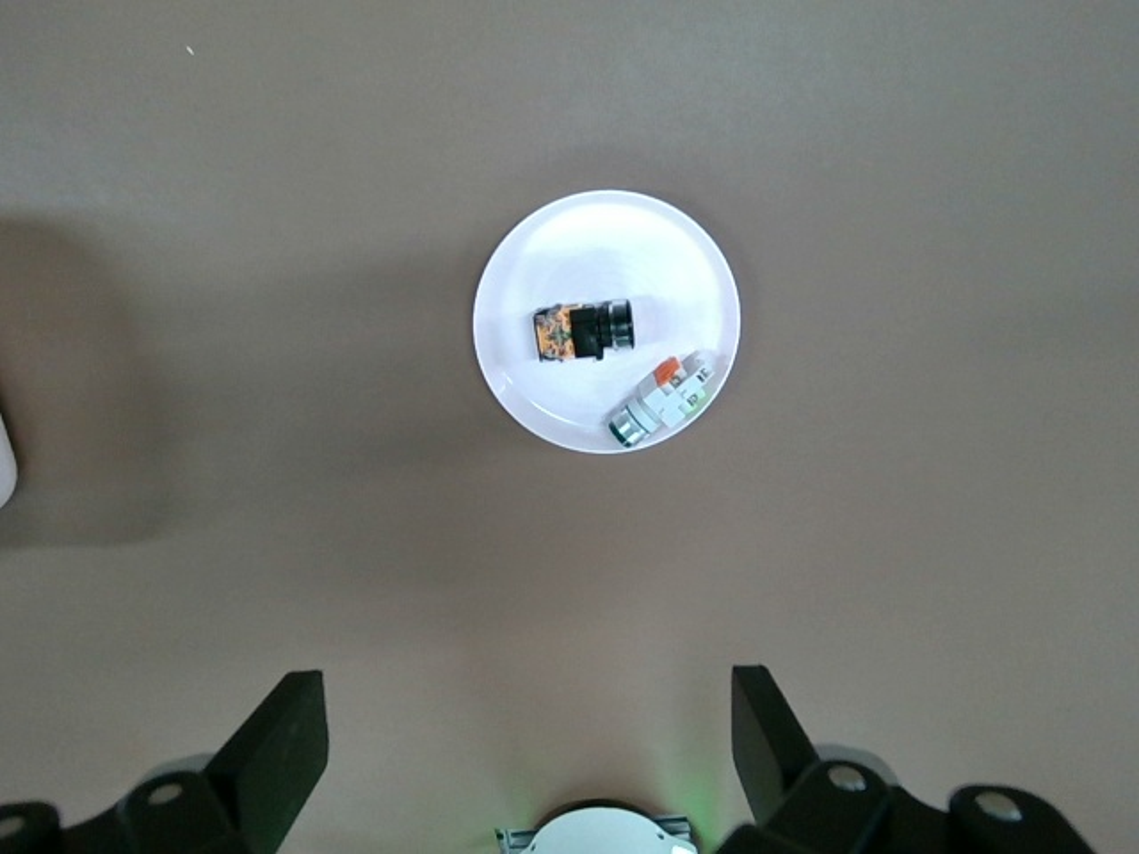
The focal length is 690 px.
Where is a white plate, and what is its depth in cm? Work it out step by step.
Location: (602, 244)
Opposite edges: (474, 322), (739, 322)
Apparent size = 739 - 474 = 265 px
Real size: about 18.5 cm
Distance from the camera = focal length * real size / apparent size = 690 * 18.5 / 265 = 48.2 cm
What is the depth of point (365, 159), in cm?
45.5
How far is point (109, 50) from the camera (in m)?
0.43
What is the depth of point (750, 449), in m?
0.53
